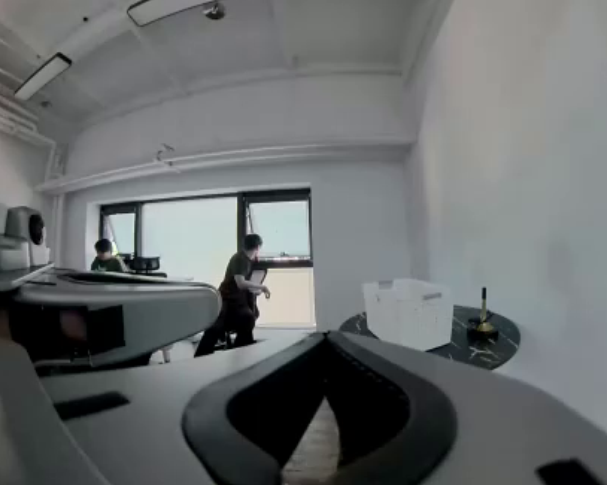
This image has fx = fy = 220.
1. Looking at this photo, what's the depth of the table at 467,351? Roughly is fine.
roughly 63 cm
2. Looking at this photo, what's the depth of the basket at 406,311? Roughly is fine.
roughly 69 cm
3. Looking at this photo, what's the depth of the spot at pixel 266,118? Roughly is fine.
roughly 231 cm
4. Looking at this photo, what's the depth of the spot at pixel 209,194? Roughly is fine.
roughly 280 cm
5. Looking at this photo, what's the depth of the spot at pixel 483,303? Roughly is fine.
roughly 73 cm
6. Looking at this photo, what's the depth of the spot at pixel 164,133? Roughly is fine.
roughly 251 cm
